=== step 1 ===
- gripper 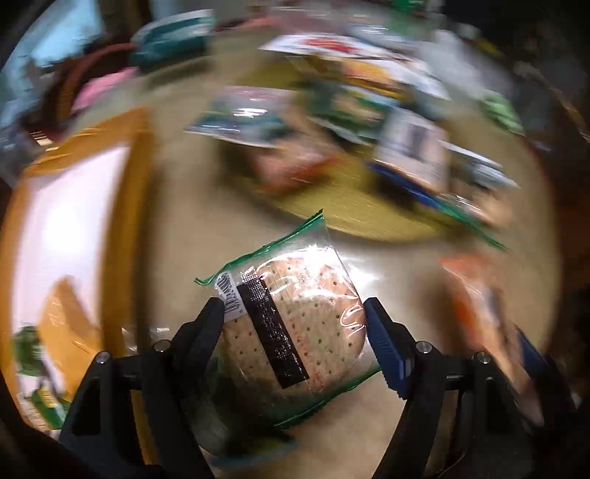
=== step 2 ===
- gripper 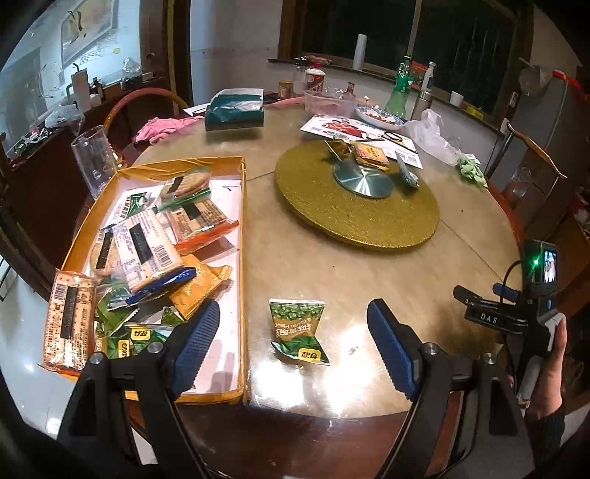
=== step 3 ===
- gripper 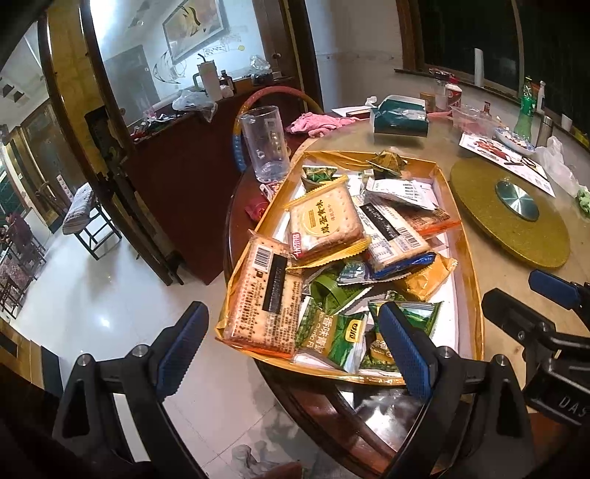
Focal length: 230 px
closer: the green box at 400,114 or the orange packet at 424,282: the orange packet
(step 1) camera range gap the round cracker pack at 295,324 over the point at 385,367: 27 mm
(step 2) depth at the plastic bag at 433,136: 493 mm
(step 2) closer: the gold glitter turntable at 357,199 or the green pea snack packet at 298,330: the green pea snack packet
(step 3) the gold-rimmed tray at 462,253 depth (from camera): 188 mm
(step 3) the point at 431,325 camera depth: 151 mm
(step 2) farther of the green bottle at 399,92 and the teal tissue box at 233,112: the green bottle
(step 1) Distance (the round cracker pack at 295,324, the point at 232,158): 146 mm
